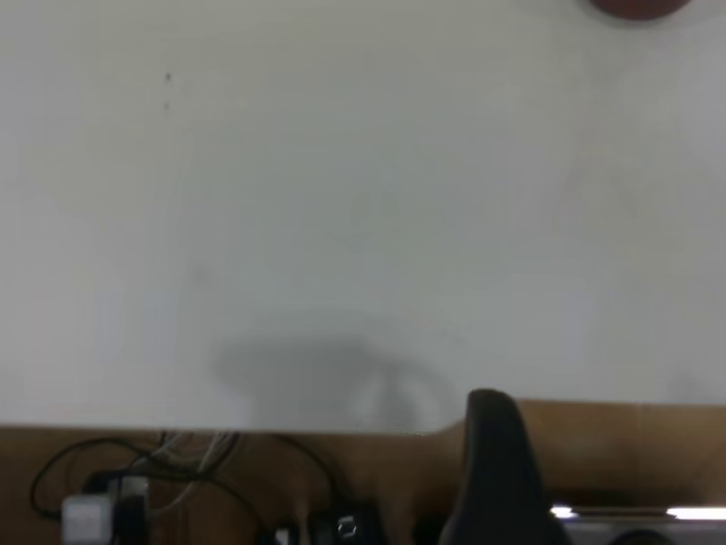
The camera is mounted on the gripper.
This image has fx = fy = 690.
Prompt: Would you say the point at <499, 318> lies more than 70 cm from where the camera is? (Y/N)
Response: N

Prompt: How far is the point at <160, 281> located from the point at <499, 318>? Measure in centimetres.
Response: Approx. 22.8 cm

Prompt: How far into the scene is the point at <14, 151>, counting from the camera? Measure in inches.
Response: Approx. 18.7 in

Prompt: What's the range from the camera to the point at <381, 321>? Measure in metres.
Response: Approx. 0.464 m

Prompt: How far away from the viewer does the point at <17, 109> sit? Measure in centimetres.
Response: Approx. 47.9 cm

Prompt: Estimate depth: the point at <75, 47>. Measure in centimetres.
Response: Approx. 48.3 cm

